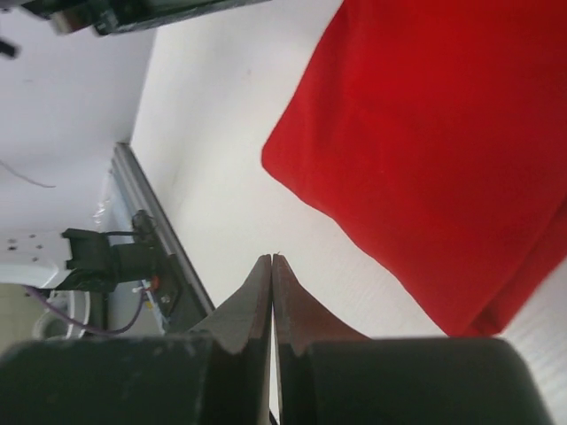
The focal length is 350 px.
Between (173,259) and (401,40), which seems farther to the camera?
(173,259)

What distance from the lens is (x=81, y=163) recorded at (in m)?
0.723

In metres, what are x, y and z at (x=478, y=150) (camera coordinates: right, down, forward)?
(0.120, -0.041, 0.212)

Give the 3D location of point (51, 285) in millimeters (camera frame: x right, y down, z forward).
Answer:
(-320, 95, 455)

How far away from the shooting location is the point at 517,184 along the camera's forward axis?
19.6 cm

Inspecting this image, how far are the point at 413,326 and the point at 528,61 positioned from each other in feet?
0.631

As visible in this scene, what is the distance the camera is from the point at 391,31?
0.249 meters

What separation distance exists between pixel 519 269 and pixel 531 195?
4.5 centimetres

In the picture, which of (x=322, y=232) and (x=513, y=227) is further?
(x=322, y=232)

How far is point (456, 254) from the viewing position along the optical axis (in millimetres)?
226

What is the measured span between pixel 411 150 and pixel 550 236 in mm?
101

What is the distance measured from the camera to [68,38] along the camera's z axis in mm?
567

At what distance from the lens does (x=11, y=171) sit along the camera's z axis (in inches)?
25.71

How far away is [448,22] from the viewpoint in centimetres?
22.2

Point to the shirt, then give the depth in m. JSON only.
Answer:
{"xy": [443, 150], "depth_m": 0.230}

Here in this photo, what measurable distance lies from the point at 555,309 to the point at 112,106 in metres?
0.753

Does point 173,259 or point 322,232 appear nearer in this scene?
point 322,232

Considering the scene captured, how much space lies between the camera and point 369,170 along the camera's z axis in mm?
272
